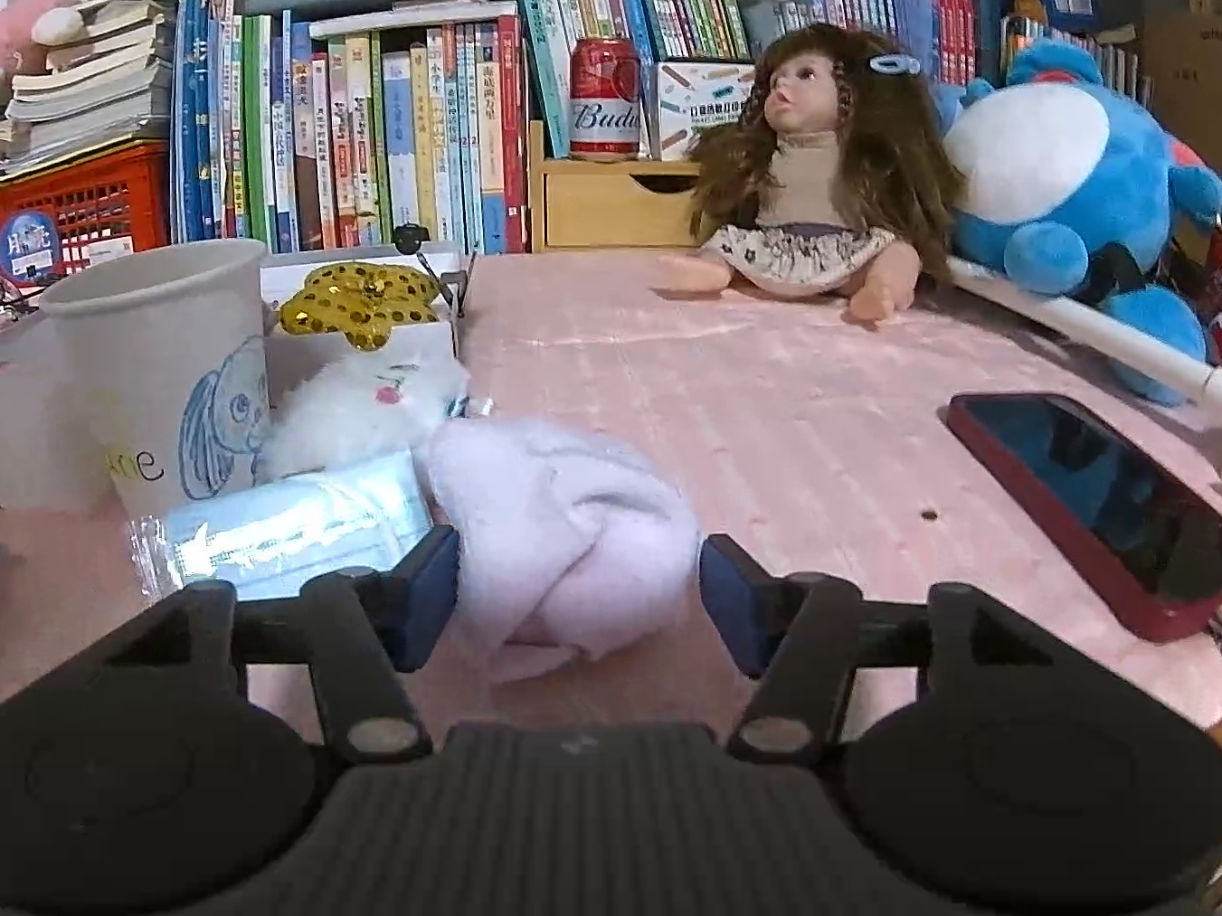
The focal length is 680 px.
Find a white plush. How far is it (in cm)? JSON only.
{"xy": [577, 544], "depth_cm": 14.9}
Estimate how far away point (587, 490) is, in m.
0.156
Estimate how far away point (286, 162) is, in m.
0.597
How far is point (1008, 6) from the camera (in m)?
0.565
